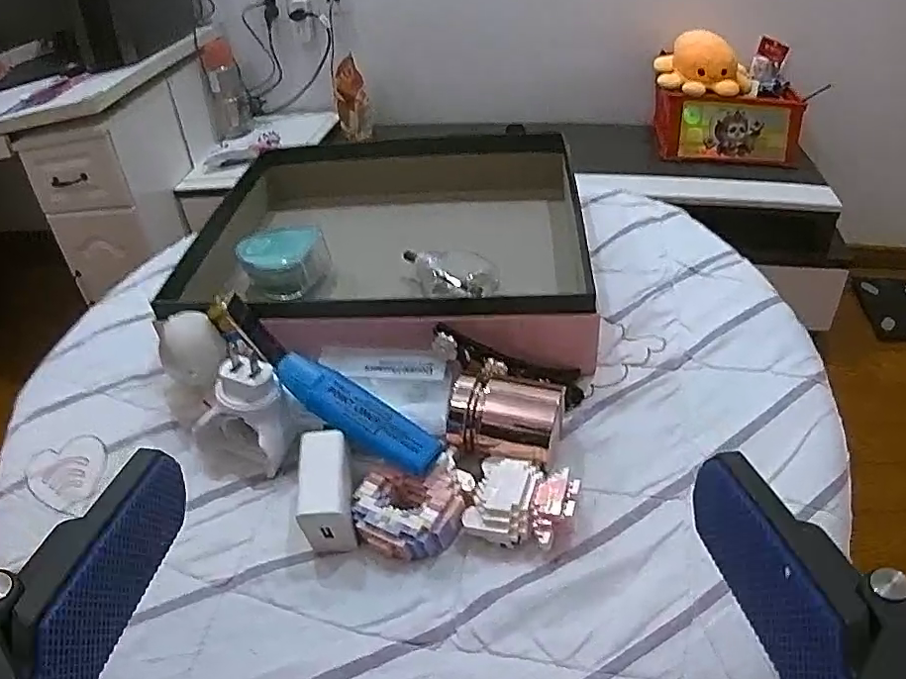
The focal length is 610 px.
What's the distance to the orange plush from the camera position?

112.1cm.

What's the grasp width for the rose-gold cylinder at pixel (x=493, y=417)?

4.0cm.

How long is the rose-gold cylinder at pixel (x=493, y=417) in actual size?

5.7cm.

